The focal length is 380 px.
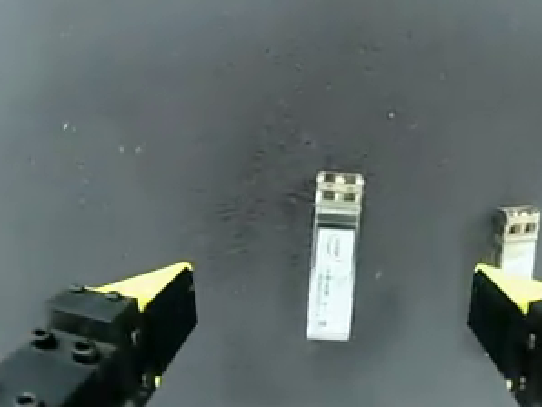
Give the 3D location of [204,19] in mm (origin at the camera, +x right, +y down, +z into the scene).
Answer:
(-26, -65, 125)

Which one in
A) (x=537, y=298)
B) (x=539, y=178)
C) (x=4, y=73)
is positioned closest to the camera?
(x=537, y=298)

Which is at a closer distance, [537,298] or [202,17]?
[537,298]

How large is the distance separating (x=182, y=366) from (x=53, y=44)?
13.9 centimetres

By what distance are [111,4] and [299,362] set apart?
0.506 ft

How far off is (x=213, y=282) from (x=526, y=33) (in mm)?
150

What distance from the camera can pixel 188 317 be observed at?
0.357ft

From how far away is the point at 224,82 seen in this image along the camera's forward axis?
0.416 feet

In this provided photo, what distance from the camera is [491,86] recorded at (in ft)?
0.380

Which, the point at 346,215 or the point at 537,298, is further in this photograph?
the point at 346,215

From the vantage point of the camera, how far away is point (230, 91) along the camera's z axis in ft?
0.416

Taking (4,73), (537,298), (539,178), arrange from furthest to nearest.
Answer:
(4,73)
(539,178)
(537,298)

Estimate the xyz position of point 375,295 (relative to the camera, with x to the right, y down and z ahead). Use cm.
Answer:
(3.5, 3.3, 12.8)

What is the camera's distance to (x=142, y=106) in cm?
13.1

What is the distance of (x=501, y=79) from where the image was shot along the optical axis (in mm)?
115

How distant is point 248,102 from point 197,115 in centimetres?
1.9

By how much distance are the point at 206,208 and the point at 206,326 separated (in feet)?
0.145

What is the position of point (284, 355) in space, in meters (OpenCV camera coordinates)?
(0.003, 0.056, 0.134)

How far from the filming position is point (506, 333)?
8.1cm

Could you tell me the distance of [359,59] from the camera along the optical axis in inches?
4.75

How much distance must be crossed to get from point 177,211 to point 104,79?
58mm

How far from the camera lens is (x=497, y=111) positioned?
117 mm
